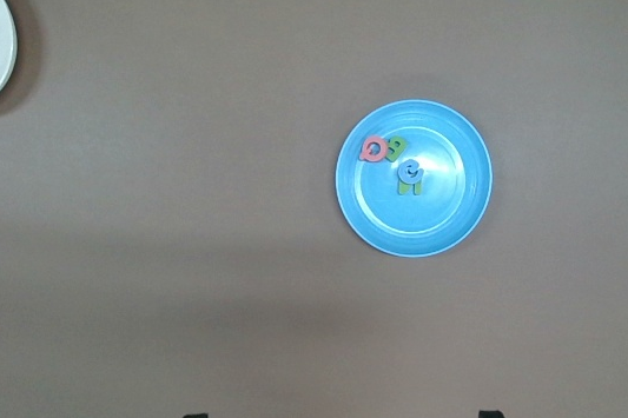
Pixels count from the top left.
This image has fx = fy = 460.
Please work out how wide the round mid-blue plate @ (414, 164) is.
~19.7cm
